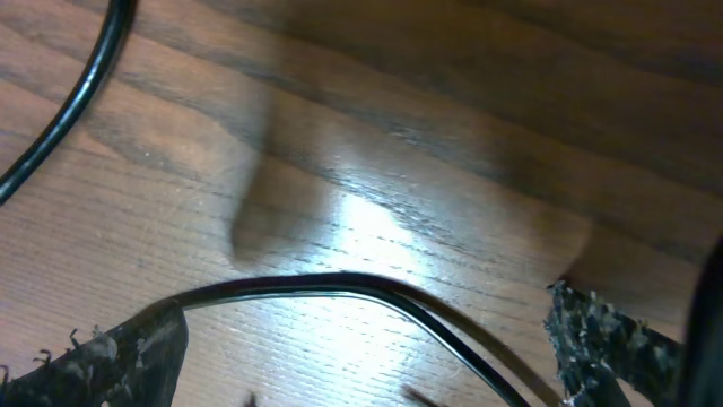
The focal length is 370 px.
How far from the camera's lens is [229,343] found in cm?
13.0

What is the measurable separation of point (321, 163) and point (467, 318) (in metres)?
0.059

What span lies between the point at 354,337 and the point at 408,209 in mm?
48

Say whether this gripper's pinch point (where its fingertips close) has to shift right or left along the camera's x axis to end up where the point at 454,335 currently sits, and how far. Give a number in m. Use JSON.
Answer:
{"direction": "right", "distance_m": 0.028}

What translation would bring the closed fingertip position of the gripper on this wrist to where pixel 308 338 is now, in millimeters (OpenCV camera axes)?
(-16, 10, 25)

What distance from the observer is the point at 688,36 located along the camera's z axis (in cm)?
6.7

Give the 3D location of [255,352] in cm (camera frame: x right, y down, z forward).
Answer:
(-3.6, 5.3, 12.8)

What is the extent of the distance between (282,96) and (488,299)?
0.075m

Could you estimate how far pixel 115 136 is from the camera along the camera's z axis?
10.4 centimetres

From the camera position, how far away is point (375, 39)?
0.078 meters

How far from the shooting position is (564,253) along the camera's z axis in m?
0.088

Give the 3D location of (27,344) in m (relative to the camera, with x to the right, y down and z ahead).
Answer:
(-0.146, 0.063, 0.161)

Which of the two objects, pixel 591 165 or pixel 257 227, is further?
pixel 257 227

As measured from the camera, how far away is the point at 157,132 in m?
0.101

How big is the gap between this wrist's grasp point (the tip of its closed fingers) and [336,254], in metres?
0.023

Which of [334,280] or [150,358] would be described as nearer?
[150,358]

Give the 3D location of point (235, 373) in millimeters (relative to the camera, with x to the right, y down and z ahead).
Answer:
(-46, 64, 136)

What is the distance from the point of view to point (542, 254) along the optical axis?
9.0 cm

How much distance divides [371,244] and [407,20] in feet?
0.181

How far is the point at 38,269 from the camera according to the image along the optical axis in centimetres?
13.8

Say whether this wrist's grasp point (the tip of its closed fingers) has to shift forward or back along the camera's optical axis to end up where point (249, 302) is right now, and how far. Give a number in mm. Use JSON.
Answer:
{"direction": "forward", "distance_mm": 24}

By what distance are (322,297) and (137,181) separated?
6.6 centimetres

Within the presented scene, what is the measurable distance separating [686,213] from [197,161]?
0.119 metres

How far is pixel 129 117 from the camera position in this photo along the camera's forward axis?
101 millimetres
